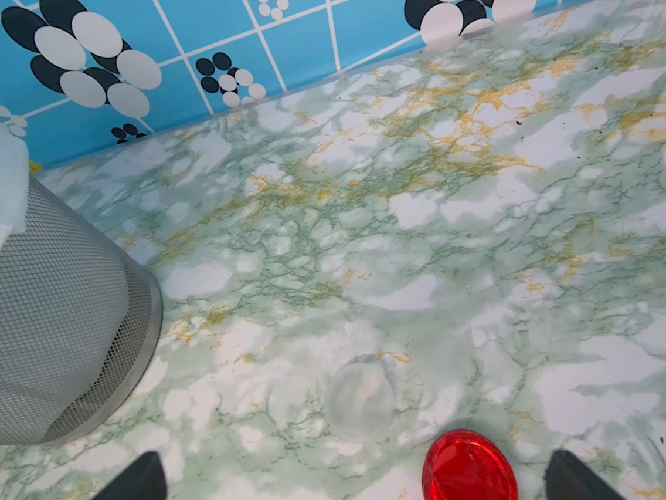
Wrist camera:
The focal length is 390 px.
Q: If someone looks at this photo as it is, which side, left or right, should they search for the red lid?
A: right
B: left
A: A
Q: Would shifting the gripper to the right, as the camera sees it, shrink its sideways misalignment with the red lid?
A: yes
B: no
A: A
